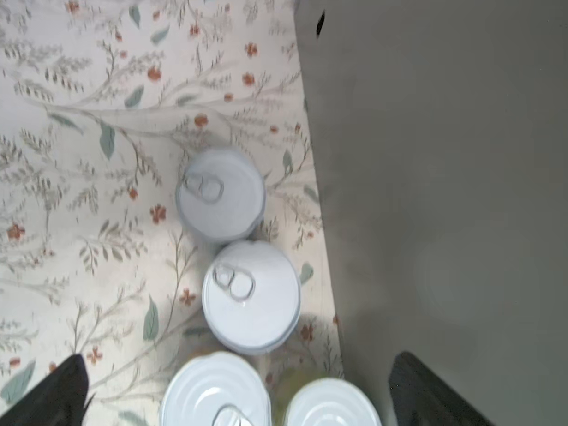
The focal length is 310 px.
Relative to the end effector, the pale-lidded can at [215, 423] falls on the left.
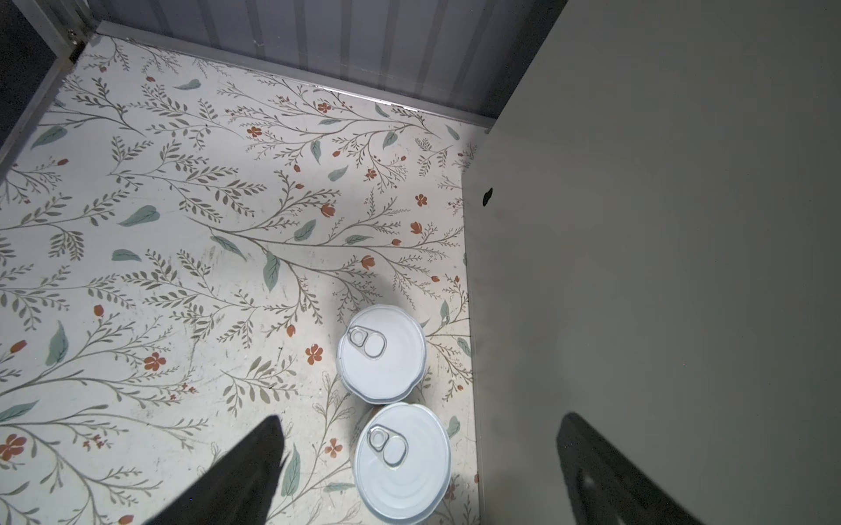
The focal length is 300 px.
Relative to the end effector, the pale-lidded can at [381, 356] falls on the left.
